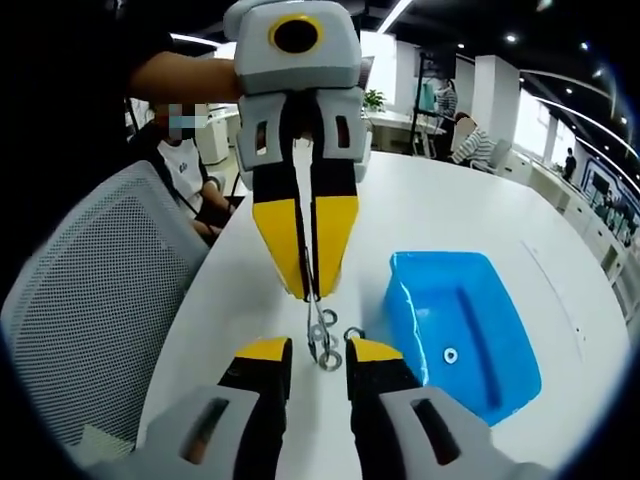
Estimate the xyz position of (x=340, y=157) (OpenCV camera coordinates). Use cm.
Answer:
(1.0, -4.5, 10.2)

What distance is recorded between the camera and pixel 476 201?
16.11 inches

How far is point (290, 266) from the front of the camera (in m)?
0.092

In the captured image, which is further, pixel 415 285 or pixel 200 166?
pixel 200 166

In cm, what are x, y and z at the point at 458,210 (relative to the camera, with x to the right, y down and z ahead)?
(28.0, -7.0, 36.5)

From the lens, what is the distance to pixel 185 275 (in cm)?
23.6

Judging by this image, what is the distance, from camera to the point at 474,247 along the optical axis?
10.88 inches

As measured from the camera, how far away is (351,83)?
0.106 m

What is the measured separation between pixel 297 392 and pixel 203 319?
0.119 m

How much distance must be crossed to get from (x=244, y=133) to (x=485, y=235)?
1.313ft

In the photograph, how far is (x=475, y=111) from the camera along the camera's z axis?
2.643 metres

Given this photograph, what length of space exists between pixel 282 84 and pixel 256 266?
19.7 cm

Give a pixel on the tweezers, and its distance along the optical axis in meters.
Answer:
[315, 320], 0.191 meters

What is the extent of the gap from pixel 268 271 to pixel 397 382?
0.649 feet

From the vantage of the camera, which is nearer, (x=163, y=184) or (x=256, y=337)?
(x=256, y=337)

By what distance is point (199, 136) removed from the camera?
254.9 centimetres

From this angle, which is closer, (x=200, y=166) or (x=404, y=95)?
(x=200, y=166)

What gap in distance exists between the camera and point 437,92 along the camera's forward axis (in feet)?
4.102
